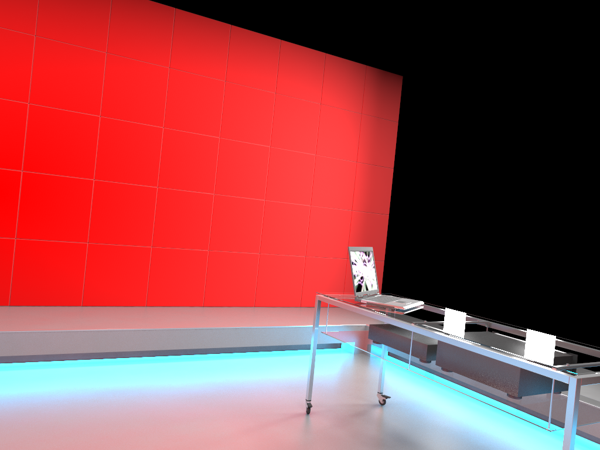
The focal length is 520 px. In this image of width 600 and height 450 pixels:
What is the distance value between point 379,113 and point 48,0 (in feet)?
10.4

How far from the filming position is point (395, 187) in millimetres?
5526

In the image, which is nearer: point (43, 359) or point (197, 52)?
point (43, 359)

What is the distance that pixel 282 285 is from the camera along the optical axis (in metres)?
4.98

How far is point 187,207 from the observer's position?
4465 millimetres

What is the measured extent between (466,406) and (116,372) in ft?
7.43

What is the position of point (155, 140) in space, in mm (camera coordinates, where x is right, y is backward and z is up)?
(-1195, -4299, 696)

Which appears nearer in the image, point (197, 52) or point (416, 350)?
point (416, 350)

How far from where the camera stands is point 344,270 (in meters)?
5.33

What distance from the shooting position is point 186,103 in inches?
174

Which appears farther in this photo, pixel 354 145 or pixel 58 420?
pixel 354 145

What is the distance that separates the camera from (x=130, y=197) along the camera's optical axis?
422 cm

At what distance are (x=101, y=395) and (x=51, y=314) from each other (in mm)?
1060

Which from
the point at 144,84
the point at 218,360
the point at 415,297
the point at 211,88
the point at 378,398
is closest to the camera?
the point at 378,398

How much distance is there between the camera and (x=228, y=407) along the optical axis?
2926mm

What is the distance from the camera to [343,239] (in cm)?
530

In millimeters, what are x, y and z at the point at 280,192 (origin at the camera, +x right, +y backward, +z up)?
(-180, -4913, 307)

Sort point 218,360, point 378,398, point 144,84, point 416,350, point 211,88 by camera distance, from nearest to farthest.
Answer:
point 416,350 < point 378,398 < point 218,360 < point 144,84 < point 211,88

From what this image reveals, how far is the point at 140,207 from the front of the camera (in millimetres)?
4267

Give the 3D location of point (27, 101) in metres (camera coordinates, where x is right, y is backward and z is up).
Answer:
(-2.00, -3.82, 0.91)

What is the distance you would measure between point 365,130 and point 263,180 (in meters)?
1.29

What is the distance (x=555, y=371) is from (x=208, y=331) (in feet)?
8.46

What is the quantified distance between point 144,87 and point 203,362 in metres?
2.24
